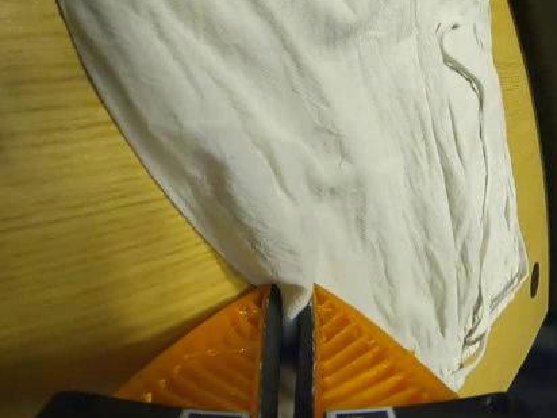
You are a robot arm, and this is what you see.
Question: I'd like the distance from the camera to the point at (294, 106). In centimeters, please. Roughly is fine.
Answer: 15 cm.

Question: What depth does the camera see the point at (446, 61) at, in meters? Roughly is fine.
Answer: 0.25 m.

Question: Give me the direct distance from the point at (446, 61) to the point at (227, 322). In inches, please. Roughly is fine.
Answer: 9 in.

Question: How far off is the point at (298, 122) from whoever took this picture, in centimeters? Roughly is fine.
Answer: 15 cm.

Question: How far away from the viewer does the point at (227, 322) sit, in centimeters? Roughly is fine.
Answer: 12 cm.

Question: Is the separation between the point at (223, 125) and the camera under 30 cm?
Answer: Yep.

